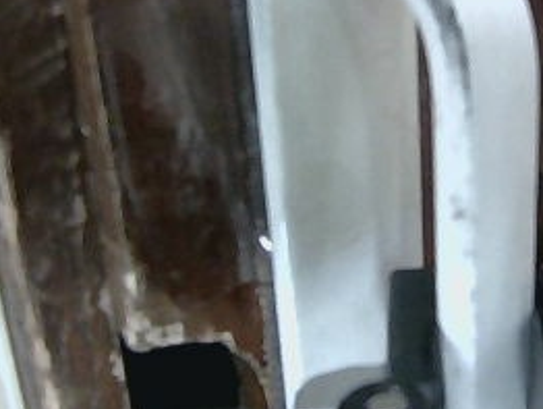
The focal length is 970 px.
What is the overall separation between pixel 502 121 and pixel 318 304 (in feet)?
0.157

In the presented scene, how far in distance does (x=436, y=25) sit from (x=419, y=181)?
40mm

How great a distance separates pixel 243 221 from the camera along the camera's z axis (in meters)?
0.147

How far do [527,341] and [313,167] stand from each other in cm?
3.9

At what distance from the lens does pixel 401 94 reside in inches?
5.56

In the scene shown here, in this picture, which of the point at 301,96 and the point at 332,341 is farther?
the point at 332,341

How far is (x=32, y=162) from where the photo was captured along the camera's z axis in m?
0.130

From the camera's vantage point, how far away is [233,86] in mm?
137

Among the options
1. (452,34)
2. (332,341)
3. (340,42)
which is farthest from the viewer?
(332,341)

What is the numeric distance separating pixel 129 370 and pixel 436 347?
0.150ft

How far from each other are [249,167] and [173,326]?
0.026 metres

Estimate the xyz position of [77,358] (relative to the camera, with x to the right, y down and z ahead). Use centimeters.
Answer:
(-2.7, 2.1, 14.5)

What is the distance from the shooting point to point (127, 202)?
0.138m

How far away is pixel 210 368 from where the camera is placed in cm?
15.6

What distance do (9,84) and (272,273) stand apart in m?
0.050

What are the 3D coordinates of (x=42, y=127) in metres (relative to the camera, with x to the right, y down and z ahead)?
(-0.029, -0.010, 0.129)

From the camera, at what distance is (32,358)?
5.68 inches

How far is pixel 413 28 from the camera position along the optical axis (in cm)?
13.8

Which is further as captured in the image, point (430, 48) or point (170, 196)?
point (170, 196)

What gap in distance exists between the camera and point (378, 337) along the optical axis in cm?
16.0

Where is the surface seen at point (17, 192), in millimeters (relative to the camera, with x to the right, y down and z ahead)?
(-32, -2, 131)

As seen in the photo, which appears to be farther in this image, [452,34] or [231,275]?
[231,275]

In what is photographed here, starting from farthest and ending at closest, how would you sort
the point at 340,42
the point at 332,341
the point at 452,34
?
the point at 332,341, the point at 340,42, the point at 452,34
